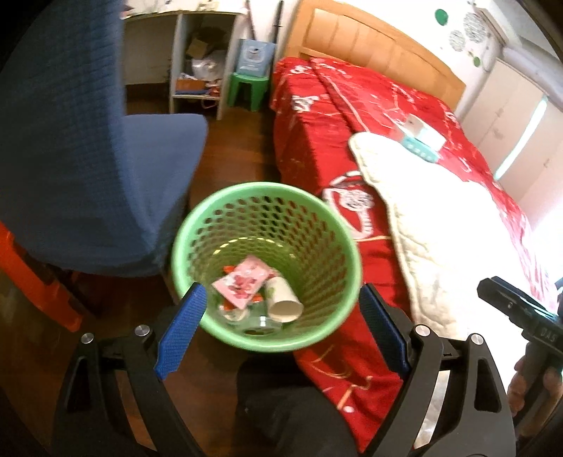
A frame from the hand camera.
<question>How wide must the gripper open to fit around the paper cup located at (284, 307)? No need to be exact.</question>
<answer>About 6 centimeters across.</answer>
<question>How far would I have to move to get from the paper cup located at (284, 307) to the basket located at (282, 224) in a straight line? No need to be exact.</question>
<answer>Best guess: 17 centimeters.</answer>
